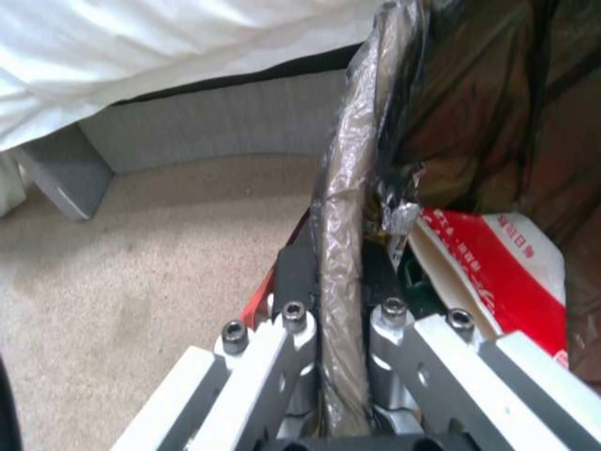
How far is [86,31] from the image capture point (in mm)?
299

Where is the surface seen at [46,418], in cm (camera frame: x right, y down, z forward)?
(-33.4, 18.8, 39.7)

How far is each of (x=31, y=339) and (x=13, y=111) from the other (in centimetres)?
26.1

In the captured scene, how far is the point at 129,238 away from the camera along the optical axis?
521mm

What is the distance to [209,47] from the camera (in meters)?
0.306

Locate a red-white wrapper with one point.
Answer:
(501, 263)

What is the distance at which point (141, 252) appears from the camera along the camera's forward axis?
50.5cm

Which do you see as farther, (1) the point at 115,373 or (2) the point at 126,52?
(1) the point at 115,373

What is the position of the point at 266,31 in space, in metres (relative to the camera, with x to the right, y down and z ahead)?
(-0.032, -0.143, 0.290)

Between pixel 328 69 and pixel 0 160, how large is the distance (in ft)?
1.840

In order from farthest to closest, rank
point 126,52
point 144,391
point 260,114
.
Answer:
point 260,114
point 144,391
point 126,52

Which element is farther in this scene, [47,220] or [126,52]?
[47,220]

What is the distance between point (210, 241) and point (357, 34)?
32.6 centimetres

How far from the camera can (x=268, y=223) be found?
1.636ft

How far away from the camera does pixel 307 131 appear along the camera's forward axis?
0.512 m

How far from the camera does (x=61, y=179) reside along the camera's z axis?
0.492 metres

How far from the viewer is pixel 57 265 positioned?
0.515 metres

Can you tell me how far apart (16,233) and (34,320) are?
0.582 ft
